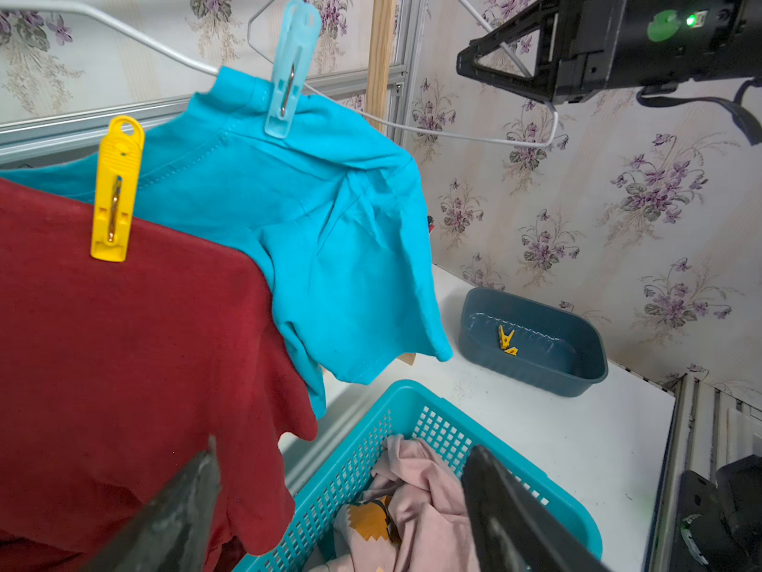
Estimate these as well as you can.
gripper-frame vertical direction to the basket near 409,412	Down
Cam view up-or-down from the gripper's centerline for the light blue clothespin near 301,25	Up
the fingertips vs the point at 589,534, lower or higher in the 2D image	Higher
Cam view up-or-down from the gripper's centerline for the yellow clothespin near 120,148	Up
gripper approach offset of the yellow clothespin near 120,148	0.068 m
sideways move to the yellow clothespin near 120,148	Left: 0.084 m
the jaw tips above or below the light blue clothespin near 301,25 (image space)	Below
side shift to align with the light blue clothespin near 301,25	Left: 0.018 m
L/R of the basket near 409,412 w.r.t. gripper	Right
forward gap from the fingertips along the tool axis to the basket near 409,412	0.270 m
